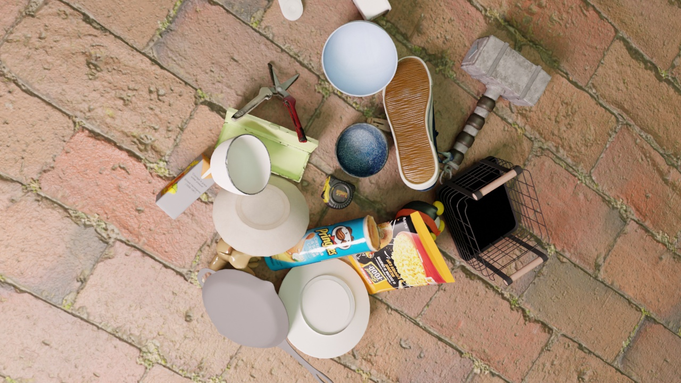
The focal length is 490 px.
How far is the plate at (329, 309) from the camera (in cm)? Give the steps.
Opposite edges: (323, 260), (323, 359)
Physical size parallel to the image plane ~ 20.3 cm
Size in the image = 359 - 260 = 99 px
Distance from the camera = focal length * physical size / size in the image = 490 * 20.3 / 99 = 100.5 cm
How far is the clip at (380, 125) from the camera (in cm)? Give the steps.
Opposite edges: (366, 120), (391, 130)
Physical size parallel to the image plane ~ 5.7 cm
Size in the image = sqrt((391 - 366)**2 + (130 - 120)**2) = 27 px
Distance from the camera = focal length * physical size / size in the image = 490 * 5.7 / 27 = 103.4 cm
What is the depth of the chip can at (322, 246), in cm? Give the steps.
Opposite edges: (264, 258), (379, 234)
Physical size parallel to the image plane ~ 23.4 cm
Size in the image = sqrt((379 - 264)**2 + (258 - 234)**2) = 117 px
Distance from the camera = focal length * physical size / size in the image = 490 * 23.4 / 117 = 98.0 cm
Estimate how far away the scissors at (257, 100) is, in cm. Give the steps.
Opposite edges: (232, 116), (307, 140)
Physical size parallel to the image plane ~ 15.1 cm
Size in the image = sqrt((307 - 232)**2 + (140 - 116)**2) = 79 px
Distance from the camera = focal length * physical size / size in the image = 490 * 15.1 / 79 = 93.7 cm
